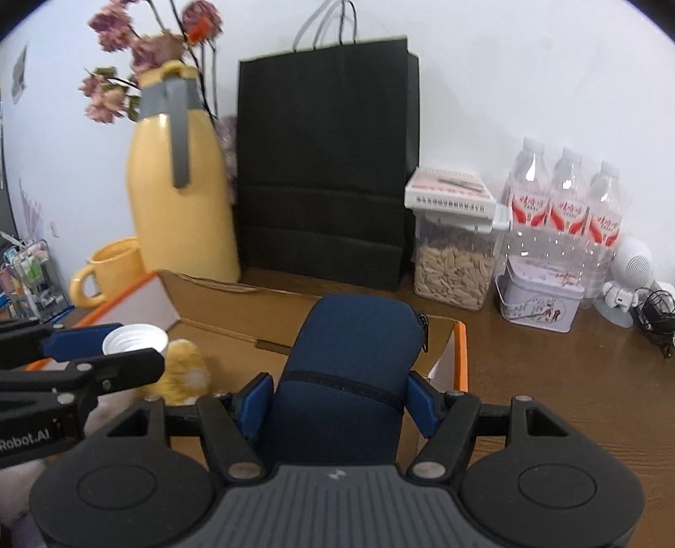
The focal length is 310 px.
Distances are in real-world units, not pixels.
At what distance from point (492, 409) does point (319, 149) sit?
37.4cm

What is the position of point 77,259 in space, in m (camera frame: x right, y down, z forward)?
(-1.166, -0.196, 1.029)

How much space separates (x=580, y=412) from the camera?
0.228 meters

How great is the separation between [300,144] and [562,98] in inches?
15.45

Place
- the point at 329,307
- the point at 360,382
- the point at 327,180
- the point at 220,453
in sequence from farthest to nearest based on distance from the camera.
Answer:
the point at 327,180
the point at 329,307
the point at 360,382
the point at 220,453

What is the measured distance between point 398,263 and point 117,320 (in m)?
0.343

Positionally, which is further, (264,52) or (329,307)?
(264,52)

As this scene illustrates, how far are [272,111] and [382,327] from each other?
0.369 meters

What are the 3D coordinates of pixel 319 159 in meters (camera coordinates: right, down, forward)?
(-0.025, -0.188, 0.378)

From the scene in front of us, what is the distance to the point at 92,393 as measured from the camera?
0.318ft

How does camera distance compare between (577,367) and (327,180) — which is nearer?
(577,367)

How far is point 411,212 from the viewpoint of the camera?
15.14 inches

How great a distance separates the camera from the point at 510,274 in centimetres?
35.5

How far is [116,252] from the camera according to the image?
1.354ft

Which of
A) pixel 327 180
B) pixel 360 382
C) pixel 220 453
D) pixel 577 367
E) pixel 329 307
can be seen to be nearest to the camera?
pixel 220 453

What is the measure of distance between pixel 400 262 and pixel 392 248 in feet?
0.071

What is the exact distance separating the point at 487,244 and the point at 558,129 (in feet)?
0.773

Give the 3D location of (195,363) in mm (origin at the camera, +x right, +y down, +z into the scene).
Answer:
(-118, 49, 237)

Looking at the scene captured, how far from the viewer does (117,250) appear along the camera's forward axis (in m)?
0.415

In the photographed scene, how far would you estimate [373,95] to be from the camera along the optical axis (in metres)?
0.305

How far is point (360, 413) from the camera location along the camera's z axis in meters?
0.120

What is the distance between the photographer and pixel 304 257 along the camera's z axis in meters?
0.451

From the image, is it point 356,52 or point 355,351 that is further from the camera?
point 356,52
